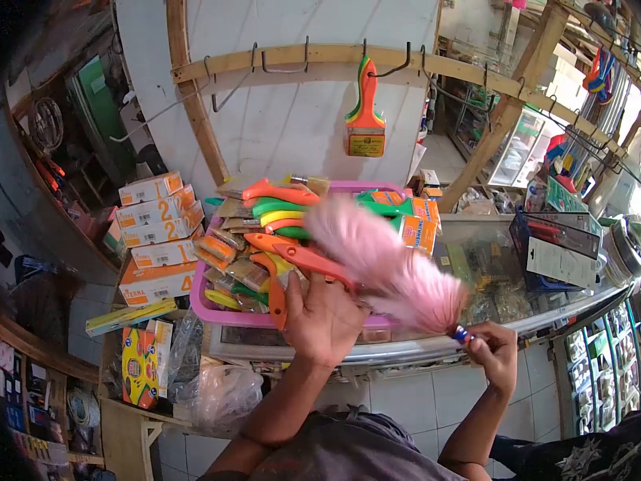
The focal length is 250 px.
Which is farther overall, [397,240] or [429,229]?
[429,229]

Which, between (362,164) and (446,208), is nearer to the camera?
(362,164)

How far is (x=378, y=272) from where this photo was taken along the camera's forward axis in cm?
27.8

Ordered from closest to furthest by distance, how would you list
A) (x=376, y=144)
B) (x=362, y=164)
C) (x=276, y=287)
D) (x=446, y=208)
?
(x=276, y=287), (x=376, y=144), (x=362, y=164), (x=446, y=208)

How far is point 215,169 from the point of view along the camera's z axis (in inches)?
22.86

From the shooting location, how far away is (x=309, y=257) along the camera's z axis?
307mm

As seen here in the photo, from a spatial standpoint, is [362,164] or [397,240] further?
[362,164]

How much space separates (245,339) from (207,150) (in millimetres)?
452

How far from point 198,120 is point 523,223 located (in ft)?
2.851

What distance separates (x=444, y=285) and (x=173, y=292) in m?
0.605

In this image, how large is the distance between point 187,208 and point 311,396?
546 millimetres

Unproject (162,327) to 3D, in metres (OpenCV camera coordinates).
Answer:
(-0.419, 0.222, 0.522)

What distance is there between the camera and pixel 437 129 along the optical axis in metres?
2.788

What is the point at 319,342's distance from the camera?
0.281 metres

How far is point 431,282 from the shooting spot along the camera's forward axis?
0.894ft

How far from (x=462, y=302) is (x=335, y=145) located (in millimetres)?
445

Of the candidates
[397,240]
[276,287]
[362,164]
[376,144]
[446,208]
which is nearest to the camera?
[397,240]

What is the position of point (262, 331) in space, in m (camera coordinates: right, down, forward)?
(-0.124, 0.191, 0.486)

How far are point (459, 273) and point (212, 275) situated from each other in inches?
27.46

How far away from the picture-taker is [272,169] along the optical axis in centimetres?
63.1

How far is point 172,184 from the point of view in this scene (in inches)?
21.63

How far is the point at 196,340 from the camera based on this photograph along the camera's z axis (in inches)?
20.91

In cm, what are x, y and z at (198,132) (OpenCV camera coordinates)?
(-29.5, -25.8, 49.9)
